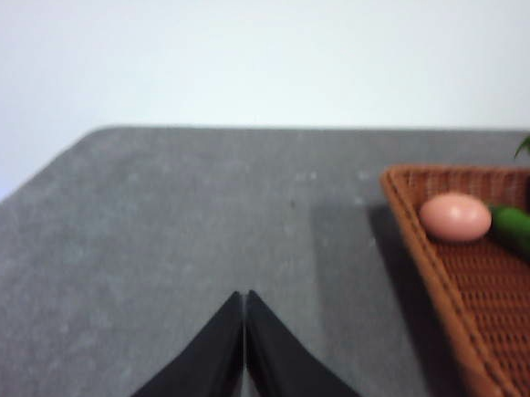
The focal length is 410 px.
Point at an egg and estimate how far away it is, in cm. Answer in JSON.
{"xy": [453, 216], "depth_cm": 36.8}
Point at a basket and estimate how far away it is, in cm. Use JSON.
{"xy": [476, 282], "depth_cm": 33.5}
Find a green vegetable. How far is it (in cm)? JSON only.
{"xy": [510, 221], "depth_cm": 36.5}
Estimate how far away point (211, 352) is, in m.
0.087
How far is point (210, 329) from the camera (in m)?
0.098
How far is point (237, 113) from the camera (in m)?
0.729
